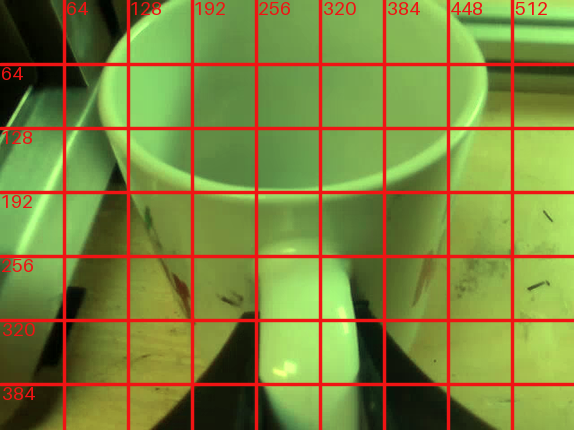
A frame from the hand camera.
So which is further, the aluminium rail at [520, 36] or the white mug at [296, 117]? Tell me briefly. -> The aluminium rail, I'd say.
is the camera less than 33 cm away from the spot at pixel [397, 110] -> Yes.
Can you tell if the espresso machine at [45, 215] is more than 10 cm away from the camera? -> Yes.
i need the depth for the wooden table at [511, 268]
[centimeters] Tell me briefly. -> Around 23 cm.
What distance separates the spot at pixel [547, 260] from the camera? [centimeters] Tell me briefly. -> Maybe 23 cm.
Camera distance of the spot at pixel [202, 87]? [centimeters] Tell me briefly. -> Somewhere near 16 cm.
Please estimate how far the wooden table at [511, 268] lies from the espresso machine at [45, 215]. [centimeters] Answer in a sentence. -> That's roughly 19 cm.
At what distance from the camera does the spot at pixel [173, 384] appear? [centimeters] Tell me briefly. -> Roughly 21 cm.
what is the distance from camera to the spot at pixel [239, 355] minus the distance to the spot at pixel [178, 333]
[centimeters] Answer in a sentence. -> I'd say -14 cm.
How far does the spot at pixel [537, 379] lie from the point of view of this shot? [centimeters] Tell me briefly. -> 21 cm, roughly.
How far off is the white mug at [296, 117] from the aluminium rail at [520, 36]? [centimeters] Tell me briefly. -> approx 15 cm
